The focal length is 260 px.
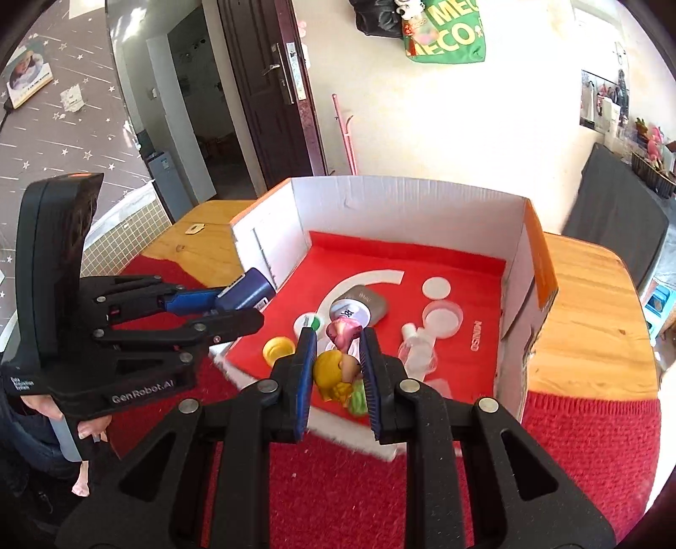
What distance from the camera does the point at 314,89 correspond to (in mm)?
1120

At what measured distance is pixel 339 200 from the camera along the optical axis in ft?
1.00

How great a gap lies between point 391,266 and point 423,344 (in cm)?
11.3

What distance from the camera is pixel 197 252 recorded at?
0.45m

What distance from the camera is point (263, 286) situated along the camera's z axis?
0.593 feet

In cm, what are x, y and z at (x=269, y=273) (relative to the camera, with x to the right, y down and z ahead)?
(-8.1, 0.6, 31.1)

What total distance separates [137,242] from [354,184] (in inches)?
42.53

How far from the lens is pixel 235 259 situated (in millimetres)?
400

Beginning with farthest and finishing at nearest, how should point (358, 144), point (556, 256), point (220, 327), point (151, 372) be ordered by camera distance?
1. point (358, 144)
2. point (556, 256)
3. point (220, 327)
4. point (151, 372)

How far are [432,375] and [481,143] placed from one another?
1165 millimetres

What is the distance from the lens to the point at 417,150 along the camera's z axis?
1139 millimetres

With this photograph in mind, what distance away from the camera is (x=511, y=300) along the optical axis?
217mm

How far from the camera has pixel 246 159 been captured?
1718 millimetres

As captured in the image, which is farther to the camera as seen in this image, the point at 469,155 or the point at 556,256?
the point at 469,155

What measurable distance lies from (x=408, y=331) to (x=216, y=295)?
16.8 centimetres

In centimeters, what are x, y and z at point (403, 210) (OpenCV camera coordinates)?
(7.4, -6.5, 27.8)

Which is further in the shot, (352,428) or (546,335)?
(546,335)

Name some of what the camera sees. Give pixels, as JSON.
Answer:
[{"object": "yellow cap", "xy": [278, 349]}]
